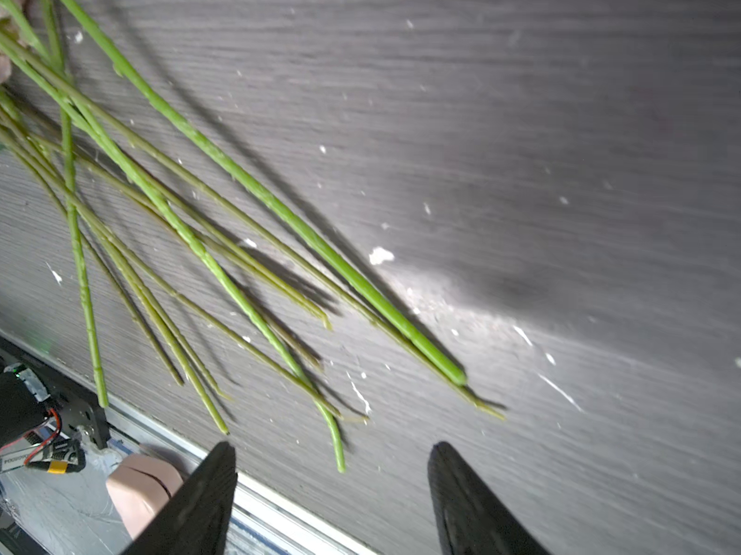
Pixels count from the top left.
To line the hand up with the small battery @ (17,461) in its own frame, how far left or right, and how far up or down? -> 312 mm left, then 204 mm down
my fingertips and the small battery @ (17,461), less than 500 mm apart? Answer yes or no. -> yes
